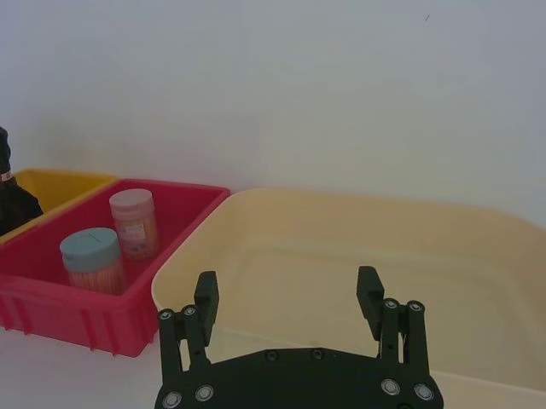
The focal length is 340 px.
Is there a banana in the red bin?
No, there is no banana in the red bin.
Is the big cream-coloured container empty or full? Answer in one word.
Empty
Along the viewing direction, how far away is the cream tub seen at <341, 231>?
43.2 cm.
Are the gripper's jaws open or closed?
They are open
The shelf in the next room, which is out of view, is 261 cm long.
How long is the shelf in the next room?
261 cm long
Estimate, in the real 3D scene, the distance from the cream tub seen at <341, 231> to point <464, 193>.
15.1 cm.
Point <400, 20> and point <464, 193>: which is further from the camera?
Point <464, 193>.
